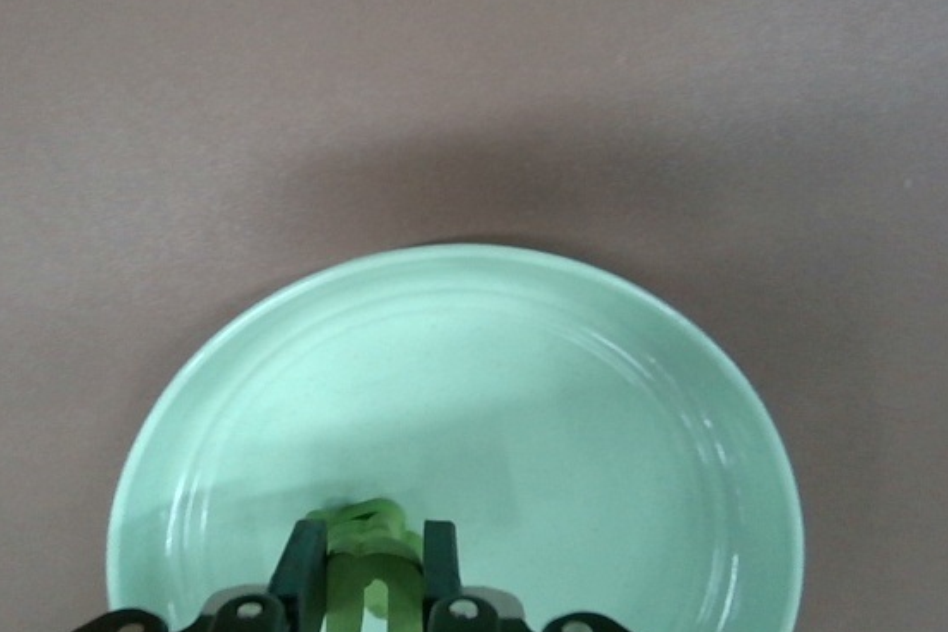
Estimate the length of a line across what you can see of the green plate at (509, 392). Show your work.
Actual span ≈ 17.9 cm
Edges: (154, 410), (796, 502)
Span in pixels = √((796 - 154)² + (502 - 410)²) = 649 px
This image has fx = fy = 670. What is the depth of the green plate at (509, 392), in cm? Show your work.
Distance from the camera = focal length × actual span / span in pixels = 670 × 17.9 / 649 = 18.5 cm
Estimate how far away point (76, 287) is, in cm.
19.8
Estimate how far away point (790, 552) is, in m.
0.189
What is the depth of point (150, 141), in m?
0.190
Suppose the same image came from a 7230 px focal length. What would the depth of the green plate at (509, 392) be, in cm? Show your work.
Distance from the camera = focal length × actual span / span in pixels = 7230 × 17.9 / 649 = 199.4 cm
